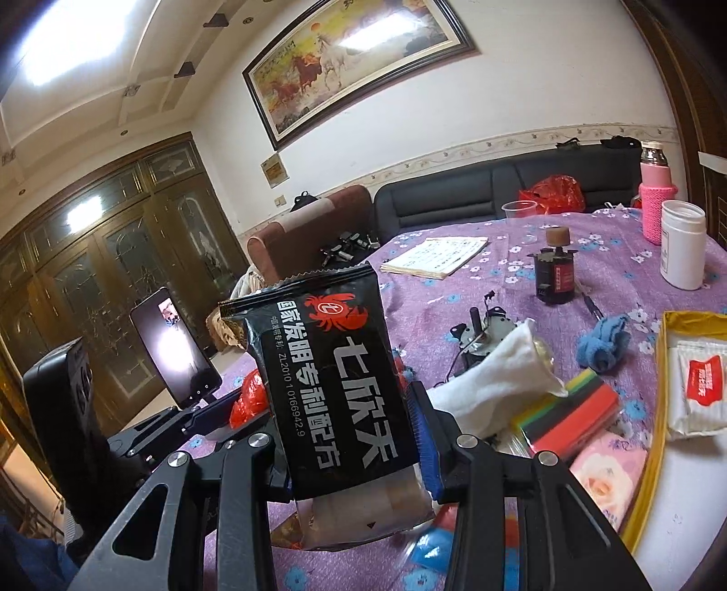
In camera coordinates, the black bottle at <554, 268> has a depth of 27.3cm.
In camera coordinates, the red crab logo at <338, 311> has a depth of 10.5cm.
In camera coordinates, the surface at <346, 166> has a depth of 194.4cm.
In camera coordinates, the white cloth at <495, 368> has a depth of 15.3cm.
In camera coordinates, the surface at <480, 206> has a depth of 132.4cm.
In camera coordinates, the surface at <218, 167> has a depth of 269.7cm.
